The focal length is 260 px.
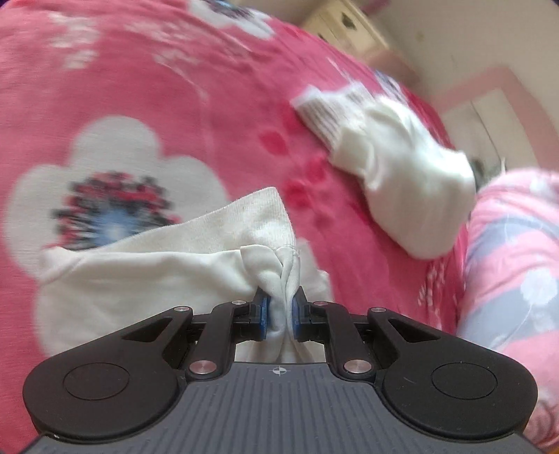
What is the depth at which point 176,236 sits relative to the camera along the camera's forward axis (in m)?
0.178

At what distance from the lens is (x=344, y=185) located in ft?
1.322

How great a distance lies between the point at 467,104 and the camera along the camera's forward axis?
95.7 cm

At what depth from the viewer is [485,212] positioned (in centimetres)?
67.3

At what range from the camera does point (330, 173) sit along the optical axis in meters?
0.394

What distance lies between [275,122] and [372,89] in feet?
1.469

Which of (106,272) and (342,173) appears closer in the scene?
(106,272)

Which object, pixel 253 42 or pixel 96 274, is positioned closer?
pixel 96 274

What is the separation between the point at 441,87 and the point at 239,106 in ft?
4.273

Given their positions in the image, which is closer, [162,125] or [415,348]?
[415,348]

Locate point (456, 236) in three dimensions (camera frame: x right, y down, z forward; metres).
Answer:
(0.363, 0.014, 0.471)

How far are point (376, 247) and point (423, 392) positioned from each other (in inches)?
14.60

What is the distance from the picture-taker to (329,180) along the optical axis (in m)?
0.387

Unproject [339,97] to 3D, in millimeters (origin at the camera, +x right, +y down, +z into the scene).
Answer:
(104, -244, 438)

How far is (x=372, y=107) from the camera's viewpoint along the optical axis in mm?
405

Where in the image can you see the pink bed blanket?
(175, 105)

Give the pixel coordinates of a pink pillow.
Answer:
(517, 265)

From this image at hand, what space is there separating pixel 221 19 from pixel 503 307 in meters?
0.820

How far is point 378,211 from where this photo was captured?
41.2cm

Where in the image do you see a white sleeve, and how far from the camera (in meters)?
[395, 164], 0.376 meters
